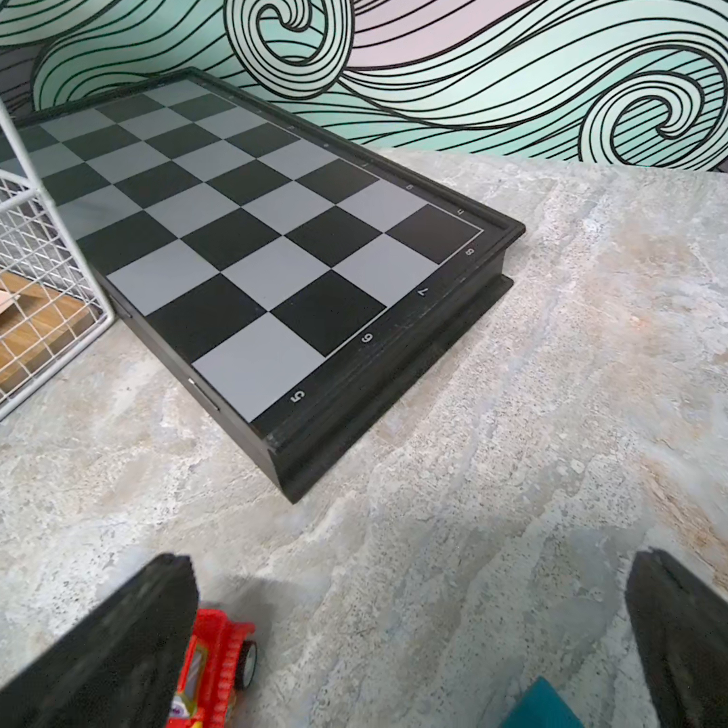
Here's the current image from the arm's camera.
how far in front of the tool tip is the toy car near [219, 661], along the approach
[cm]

2.2 cm

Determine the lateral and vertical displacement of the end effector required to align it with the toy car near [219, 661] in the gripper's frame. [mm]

Left 58 mm, down 69 mm

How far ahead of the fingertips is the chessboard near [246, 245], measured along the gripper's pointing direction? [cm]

18.8 cm

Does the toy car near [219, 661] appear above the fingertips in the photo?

No

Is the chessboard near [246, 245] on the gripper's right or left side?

Left

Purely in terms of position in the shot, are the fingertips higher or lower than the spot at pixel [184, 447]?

Lower

